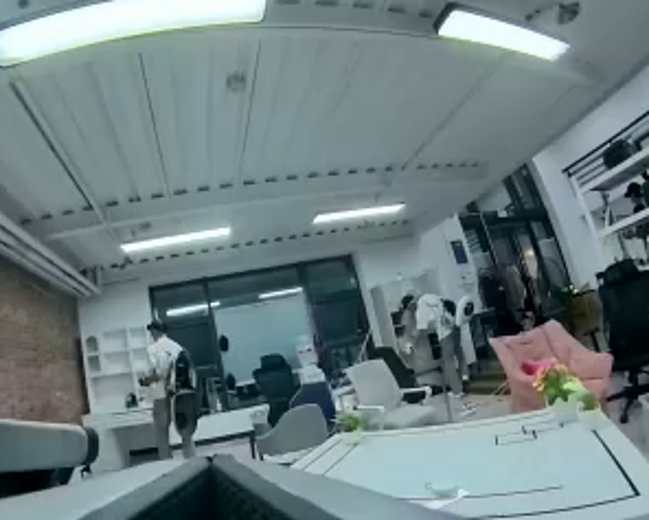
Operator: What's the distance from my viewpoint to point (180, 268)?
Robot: 4580 millimetres
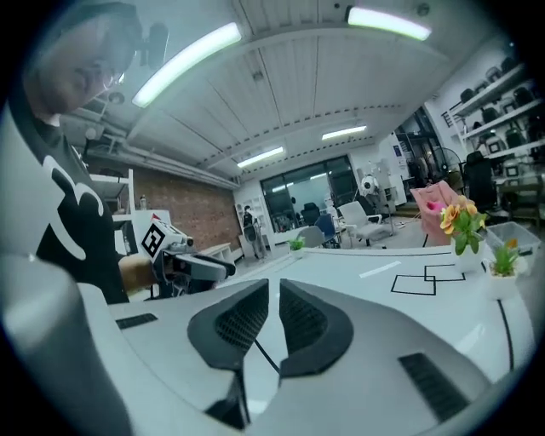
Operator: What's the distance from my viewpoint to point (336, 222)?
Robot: 2262 millimetres
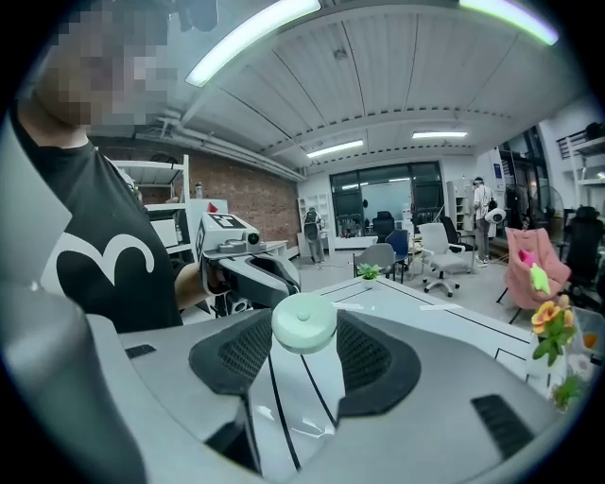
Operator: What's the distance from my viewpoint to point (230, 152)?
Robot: 2150 millimetres
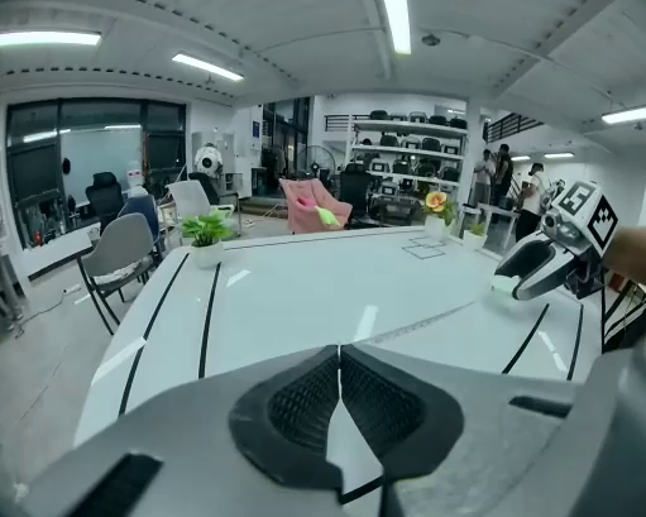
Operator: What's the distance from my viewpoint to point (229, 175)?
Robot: 4248 millimetres
